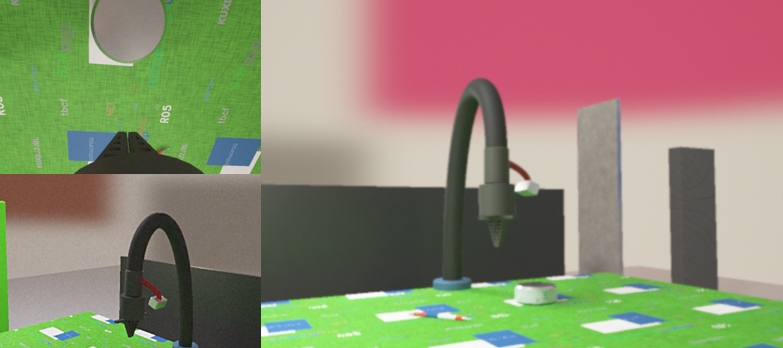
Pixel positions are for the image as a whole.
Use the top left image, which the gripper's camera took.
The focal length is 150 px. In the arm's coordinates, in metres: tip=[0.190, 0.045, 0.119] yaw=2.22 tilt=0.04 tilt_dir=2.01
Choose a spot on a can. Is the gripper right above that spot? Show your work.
Can: pixel (128, 23)
Spot straight below the gripper: (119, 89)
Offset right in the picture ≈ 0.005 m
Offset up in the picture ≈ 0.088 m
Picture right, in the arm's axes = (cos(yaw), sin(yaw)) = (cos(2.22), sin(2.22)) = (-0.605, 0.797)
Picture up, in the arm's axes = (-sin(yaw), cos(yaw)) = (-0.797, -0.605)
Move = offset right · picture right + offset up · picture up = 0.005 · (-0.605, 0.797) + 0.088 · (-0.797, -0.605) = (-0.073, -0.049) m
Target = tip + move = (0.190, 0.045) + (-0.073, -0.049) = (0.117, -0.004) m
Length of the move = √((-0.073)² + (-0.049)²) = 0.088 m
Lined up (within 0.02 m)? 0.088 ≥ 0.02, so no
